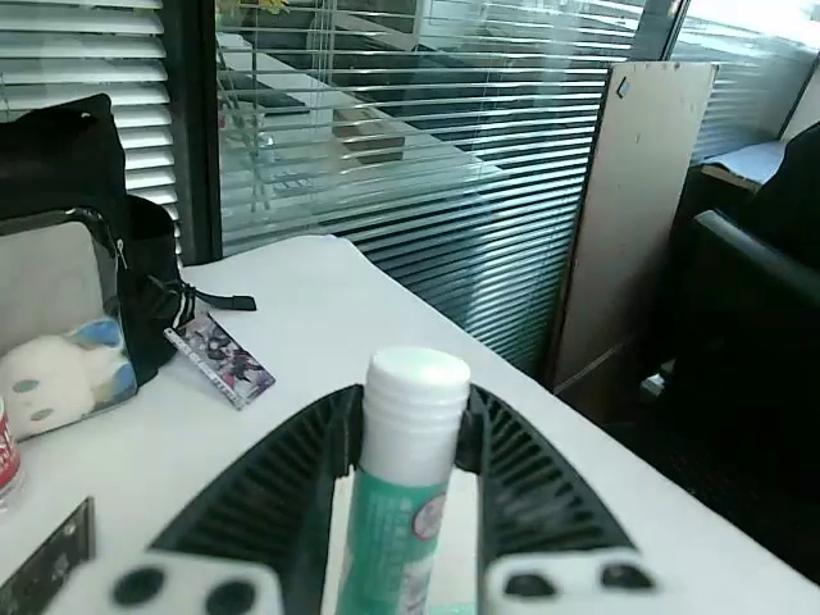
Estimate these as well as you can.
To slip past the small printed card seen at (x=228, y=365) without contact, should the gripper travel along the right or left part of the frame? Answer: right
Moving the black bag seen at (x=60, y=153) away from the photo's centre by pushing: which side is the pusher on, right or left? Answer: right
